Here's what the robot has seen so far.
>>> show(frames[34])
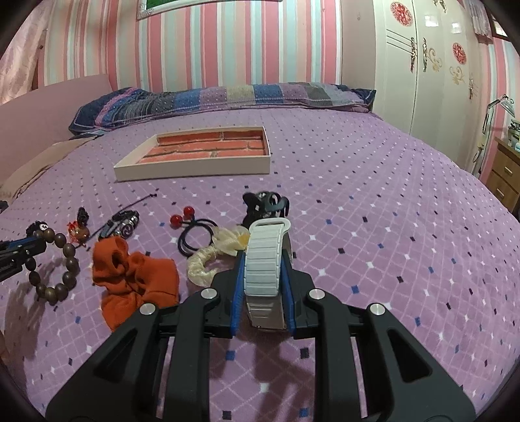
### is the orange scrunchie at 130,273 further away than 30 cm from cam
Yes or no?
No

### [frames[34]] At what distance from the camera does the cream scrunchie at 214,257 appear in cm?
19.1

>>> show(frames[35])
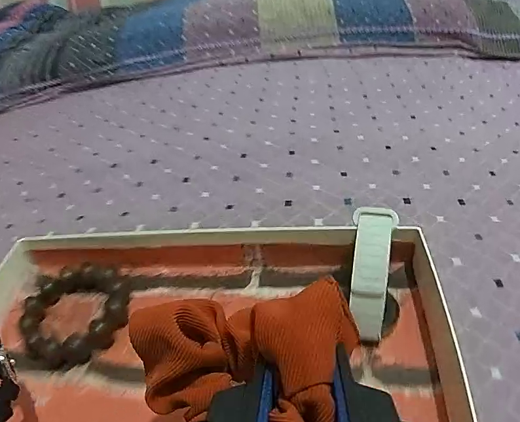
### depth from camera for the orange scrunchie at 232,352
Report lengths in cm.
11.8

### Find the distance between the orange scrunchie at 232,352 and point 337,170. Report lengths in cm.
31.0

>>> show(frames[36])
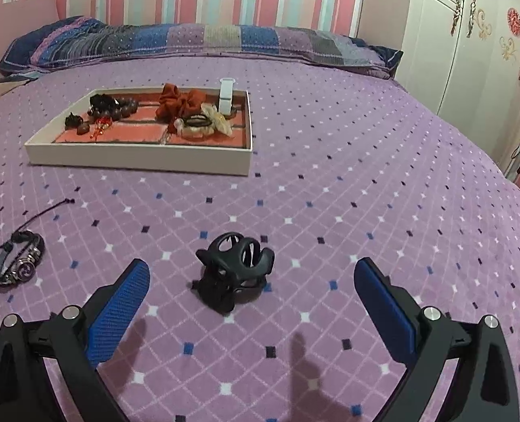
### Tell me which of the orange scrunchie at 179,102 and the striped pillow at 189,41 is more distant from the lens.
striped pillow

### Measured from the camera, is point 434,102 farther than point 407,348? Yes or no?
Yes

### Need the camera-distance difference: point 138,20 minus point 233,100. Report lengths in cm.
72.7

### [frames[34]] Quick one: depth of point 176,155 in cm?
45.6

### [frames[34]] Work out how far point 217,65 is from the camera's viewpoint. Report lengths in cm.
141.8

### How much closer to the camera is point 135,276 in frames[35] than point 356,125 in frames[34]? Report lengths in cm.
43.4

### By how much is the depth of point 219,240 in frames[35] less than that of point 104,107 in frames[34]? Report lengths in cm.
76.4

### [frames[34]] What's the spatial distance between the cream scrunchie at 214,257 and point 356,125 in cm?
82.0

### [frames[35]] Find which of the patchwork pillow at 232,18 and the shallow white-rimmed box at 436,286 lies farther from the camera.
patchwork pillow

